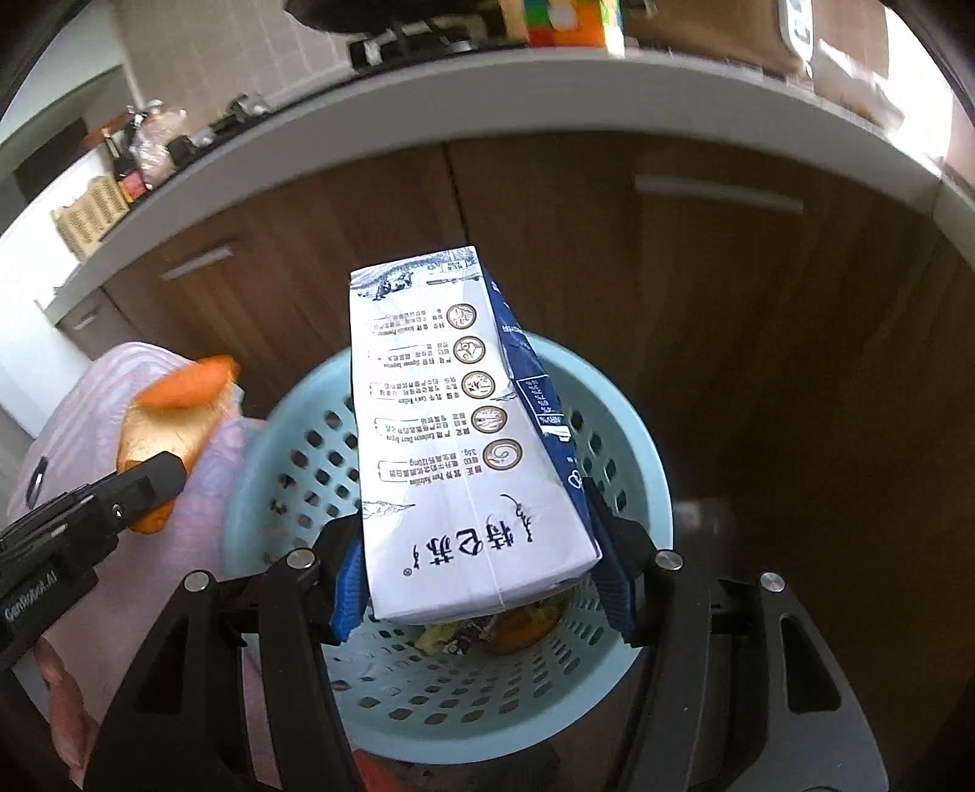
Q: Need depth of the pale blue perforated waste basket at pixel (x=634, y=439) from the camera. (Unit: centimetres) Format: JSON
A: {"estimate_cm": 18.9}
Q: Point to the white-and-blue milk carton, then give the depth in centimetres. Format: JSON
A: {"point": [451, 427], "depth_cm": 10.3}
